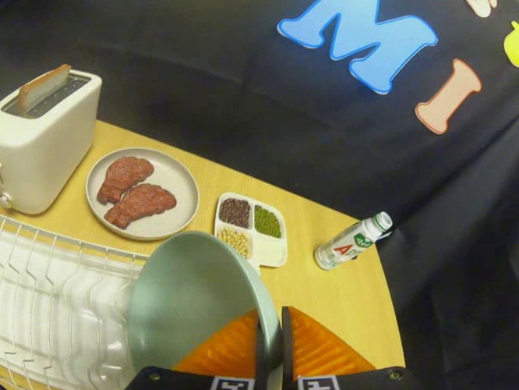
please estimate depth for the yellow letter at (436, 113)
Approximately 611 mm.
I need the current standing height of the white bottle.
It stands 190 mm high.
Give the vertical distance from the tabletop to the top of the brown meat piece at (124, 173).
Its top is 24 mm up.
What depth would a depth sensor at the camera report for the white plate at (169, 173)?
463 mm, roughly.
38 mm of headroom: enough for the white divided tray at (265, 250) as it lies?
Yes
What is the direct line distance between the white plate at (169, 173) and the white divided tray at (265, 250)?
Close to 254 mm.
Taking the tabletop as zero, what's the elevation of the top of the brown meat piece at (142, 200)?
Its top is 20 mm up.
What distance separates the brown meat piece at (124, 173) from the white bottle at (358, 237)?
458 mm
